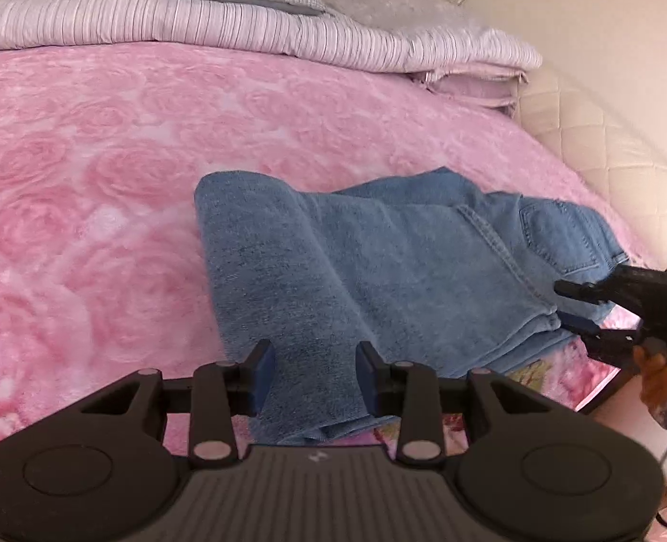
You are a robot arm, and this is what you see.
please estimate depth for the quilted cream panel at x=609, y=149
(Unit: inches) Approximately 32.9 inches.
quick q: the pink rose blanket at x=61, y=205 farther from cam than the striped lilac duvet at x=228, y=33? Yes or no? No.
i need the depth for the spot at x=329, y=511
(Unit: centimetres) Approximately 4.8 centimetres.
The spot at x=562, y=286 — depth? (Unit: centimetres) Approximately 29.6 centimetres.
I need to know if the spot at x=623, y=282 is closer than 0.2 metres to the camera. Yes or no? No.
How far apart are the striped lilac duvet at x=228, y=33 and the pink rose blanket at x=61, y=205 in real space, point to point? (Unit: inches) Approximately 23.8 inches.
